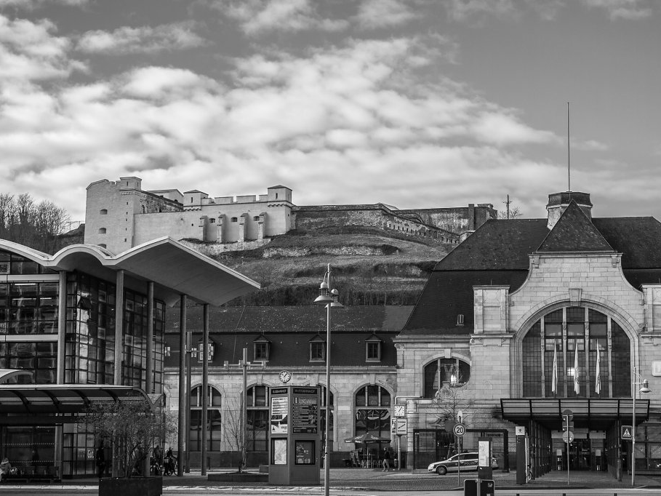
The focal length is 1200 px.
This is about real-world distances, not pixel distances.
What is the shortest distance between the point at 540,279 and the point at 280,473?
30.5m

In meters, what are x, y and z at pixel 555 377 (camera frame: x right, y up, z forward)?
(13.41, -7.68, 71.51)

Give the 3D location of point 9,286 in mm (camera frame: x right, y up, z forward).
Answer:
(-15027, -1785, 56044)

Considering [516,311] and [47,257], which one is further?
[516,311]

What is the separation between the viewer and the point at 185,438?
6527 centimetres

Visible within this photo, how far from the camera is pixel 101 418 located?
47.8 m

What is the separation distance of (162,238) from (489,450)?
812 inches

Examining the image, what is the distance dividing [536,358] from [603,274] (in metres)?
6.46

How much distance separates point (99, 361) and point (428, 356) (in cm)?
2419

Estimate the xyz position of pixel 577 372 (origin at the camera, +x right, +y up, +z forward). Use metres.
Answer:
(14.54, -7.36, 70.89)

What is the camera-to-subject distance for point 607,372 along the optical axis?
71.1m

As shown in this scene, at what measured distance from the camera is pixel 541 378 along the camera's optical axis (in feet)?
235

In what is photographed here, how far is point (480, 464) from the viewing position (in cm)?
4050

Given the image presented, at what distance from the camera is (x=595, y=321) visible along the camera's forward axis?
237ft

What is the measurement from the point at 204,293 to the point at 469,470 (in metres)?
17.8

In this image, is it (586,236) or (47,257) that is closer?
(47,257)

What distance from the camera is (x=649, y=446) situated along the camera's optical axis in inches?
2481

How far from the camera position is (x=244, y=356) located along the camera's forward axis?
79033mm

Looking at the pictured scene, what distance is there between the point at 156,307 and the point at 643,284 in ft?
94.4

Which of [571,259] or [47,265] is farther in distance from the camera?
[571,259]

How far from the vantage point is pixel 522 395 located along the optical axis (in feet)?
235
